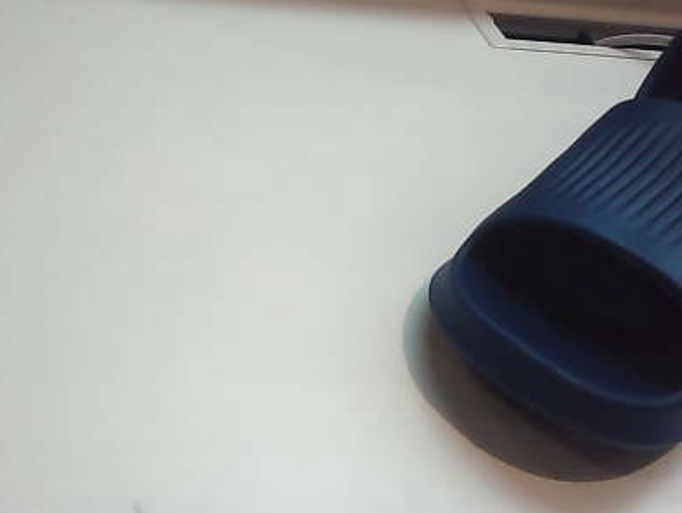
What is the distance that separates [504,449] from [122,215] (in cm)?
18.9

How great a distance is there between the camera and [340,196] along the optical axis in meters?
0.39

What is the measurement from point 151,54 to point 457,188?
20.9 cm

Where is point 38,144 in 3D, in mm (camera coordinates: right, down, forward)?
(-149, -55, 380)

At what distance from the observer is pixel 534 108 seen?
0.50 metres

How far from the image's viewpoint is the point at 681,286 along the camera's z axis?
267 mm

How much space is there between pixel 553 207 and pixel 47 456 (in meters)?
0.20

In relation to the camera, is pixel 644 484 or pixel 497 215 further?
pixel 497 215

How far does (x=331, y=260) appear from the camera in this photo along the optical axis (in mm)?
343

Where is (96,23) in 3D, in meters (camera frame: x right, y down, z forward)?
(-0.159, -0.151, 0.502)

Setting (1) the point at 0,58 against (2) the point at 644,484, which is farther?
(1) the point at 0,58

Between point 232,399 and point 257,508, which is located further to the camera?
point 232,399

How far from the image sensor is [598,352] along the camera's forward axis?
0.901 feet

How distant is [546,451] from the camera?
0.911ft

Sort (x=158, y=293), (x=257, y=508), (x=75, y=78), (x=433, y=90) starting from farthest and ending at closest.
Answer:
(x=433, y=90) → (x=75, y=78) → (x=158, y=293) → (x=257, y=508)

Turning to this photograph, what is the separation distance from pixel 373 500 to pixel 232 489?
0.04 metres

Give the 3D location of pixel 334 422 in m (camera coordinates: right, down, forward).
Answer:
(-0.002, 0.057, 0.271)

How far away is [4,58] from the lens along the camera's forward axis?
445 mm

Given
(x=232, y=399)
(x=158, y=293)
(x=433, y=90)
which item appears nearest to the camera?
(x=232, y=399)

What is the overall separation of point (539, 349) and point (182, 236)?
6.24 inches

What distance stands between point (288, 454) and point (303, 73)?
295 mm

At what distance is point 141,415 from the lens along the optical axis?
0.26 meters

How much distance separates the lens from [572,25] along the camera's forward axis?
2.083 ft
